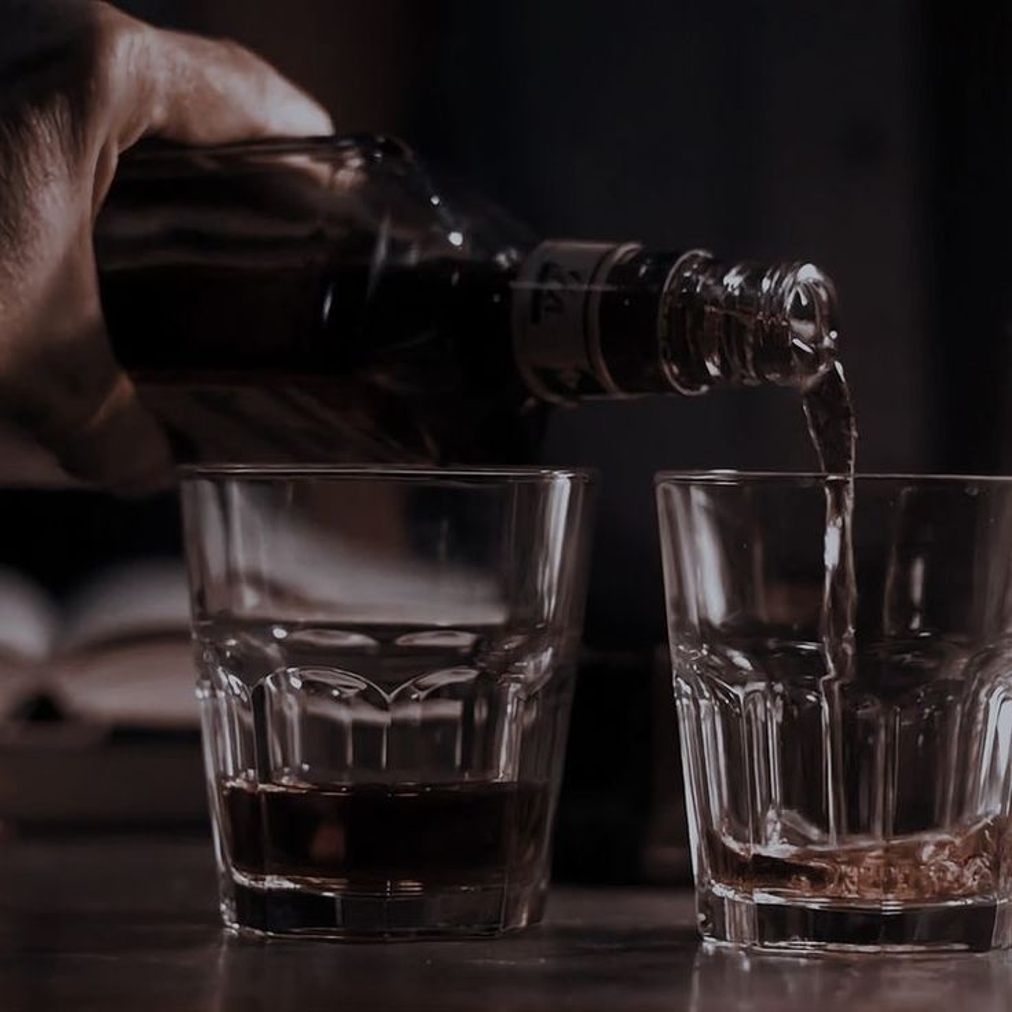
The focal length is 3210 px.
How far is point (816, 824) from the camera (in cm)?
64.0
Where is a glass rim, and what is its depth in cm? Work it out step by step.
Location: (380, 472)
Edge pixels: (178, 472), (594, 476)
Size in pixels = sqrt((594 - 178)^2 + (476 - 472)^2) = 416 px
Physical size ≈ 8.6 cm
Depth = focal length * physical size / size in pixels = 3210 * 8.6 / 416 = 66.4 cm
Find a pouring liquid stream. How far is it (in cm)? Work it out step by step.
Location: (839, 568)
Edge pixels: (835, 366), (835, 840)
Size in pixels = 840 - 366 = 474 px
Physical size ≈ 9.5 cm
Depth = focal length * physical size / size in pixels = 3210 * 9.5 / 474 = 64.3 cm
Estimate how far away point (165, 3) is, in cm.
95.6
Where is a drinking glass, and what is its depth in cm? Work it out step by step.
Location: (385, 689)
Edge pixels: (377, 932), (389, 470)
Size in pixels = sqrt((389 - 377)^2 + (932 - 470)^2) = 462 px
Physical size ≈ 9.6 cm
Depth = focal length * physical size / size in pixels = 3210 * 9.6 / 462 = 66.7 cm
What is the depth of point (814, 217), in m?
0.92
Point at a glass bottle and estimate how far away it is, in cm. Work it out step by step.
Location: (404, 307)
Edge pixels: (102, 279), (833, 345)
Size in pixels = sqrt((833 - 102)^2 + (345 - 279)^2) = 734 px
Physical size ≈ 17.8 cm
Depth = focal length * physical size / size in pixels = 3210 * 17.8 / 734 = 77.8 cm
